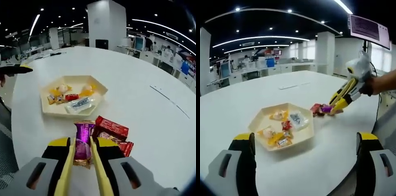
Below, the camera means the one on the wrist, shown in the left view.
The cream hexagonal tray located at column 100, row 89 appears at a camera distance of 292 millimetres.
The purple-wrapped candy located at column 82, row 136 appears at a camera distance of 129 millimetres.
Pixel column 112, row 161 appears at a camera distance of 55 millimetres.
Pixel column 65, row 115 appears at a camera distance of 191 millimetres.
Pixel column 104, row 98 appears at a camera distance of 285 millimetres.
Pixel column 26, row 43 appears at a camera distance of 3450 millimetres.
